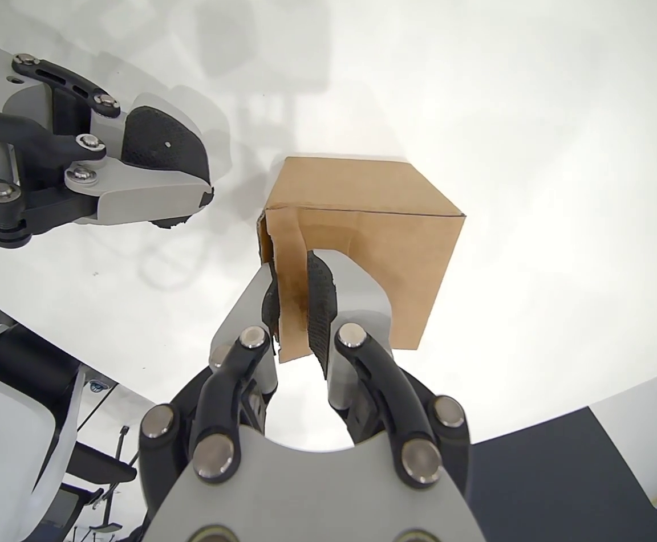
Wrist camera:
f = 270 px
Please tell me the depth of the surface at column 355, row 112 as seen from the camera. Roughly 16.0 cm.
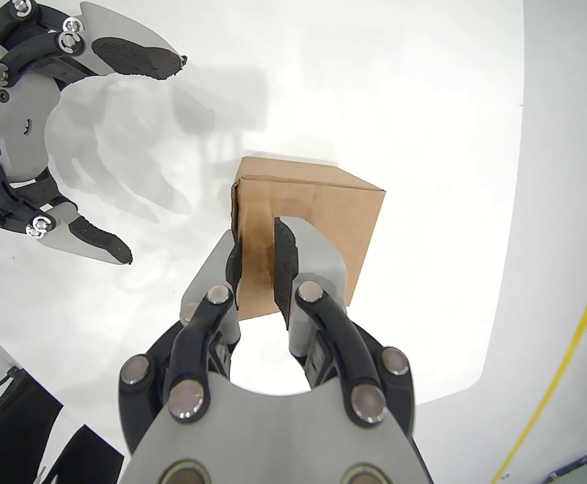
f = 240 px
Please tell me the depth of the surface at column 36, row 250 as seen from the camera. Roughly 20.2 cm.
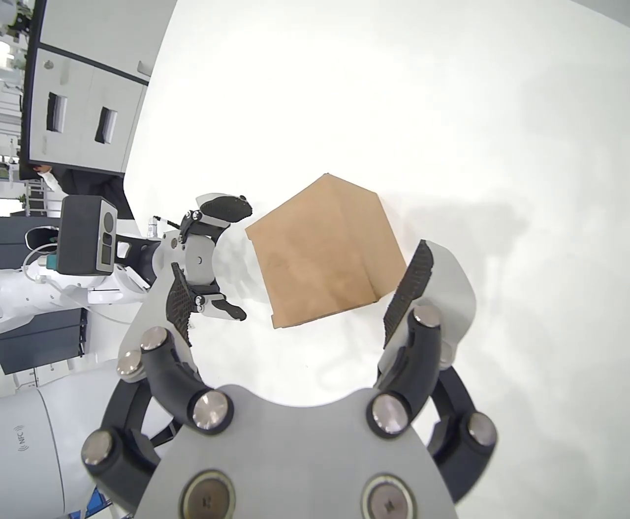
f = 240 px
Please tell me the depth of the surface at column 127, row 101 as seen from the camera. Roughly 75.0 cm.
